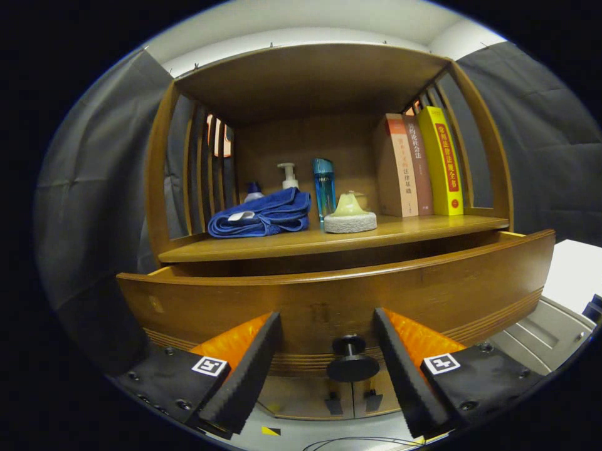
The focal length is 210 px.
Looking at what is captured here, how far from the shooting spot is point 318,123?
56.1cm

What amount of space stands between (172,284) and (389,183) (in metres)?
0.480

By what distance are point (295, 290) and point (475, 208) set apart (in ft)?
1.191

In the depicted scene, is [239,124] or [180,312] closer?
[180,312]

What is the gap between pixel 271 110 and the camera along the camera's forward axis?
0.499 meters

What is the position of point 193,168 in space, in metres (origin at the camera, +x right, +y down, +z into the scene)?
(-0.235, -0.142, 0.384)

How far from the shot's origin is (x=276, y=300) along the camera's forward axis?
15.3 cm

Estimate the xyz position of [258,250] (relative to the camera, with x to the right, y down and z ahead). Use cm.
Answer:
(-5.1, 3.4, 24.2)

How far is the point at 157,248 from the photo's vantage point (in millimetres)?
264

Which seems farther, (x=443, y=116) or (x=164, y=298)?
(x=443, y=116)

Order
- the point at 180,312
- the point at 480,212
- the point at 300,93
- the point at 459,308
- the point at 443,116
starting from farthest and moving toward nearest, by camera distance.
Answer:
the point at 300,93 > the point at 443,116 > the point at 480,212 > the point at 180,312 > the point at 459,308

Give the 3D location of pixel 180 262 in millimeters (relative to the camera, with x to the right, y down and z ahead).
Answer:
(-182, 59, 264)

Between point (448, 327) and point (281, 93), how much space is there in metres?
0.593

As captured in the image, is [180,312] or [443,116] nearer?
[180,312]

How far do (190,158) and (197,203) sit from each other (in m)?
0.113

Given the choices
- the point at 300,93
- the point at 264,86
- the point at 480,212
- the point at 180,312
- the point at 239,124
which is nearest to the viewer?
the point at 180,312

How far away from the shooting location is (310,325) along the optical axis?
0.497 feet

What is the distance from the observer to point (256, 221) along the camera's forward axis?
34.5 cm

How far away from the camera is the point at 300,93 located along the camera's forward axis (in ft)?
1.348

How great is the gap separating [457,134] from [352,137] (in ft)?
1.076

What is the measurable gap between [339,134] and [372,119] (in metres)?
0.127

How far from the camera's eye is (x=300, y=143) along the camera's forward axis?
0.573 meters

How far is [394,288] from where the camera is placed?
0.467 feet
